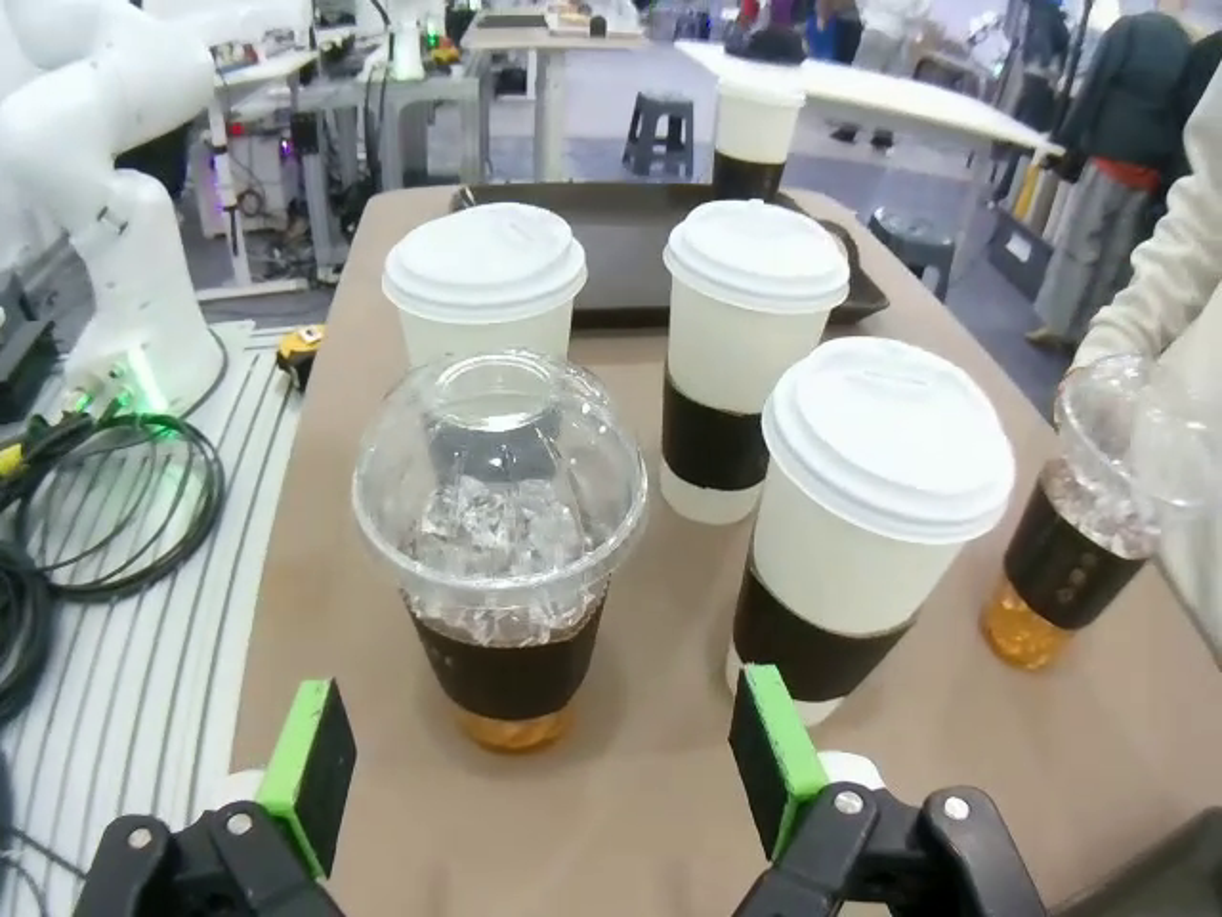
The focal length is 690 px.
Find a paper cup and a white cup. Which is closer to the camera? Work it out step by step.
Paper cup: pixel (892, 459), depth ≈ 19.7 cm
White cup: pixel (485, 277), depth ≈ 26.5 cm
Depths: 19.7 < 26.5
Closer: paper cup
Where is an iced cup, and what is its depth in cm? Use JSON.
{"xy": [499, 482], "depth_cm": 17.9}
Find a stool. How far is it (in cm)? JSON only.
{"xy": [655, 106], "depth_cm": 327.3}
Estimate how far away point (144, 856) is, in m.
0.065
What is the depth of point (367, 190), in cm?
232.8
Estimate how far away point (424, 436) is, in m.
0.182
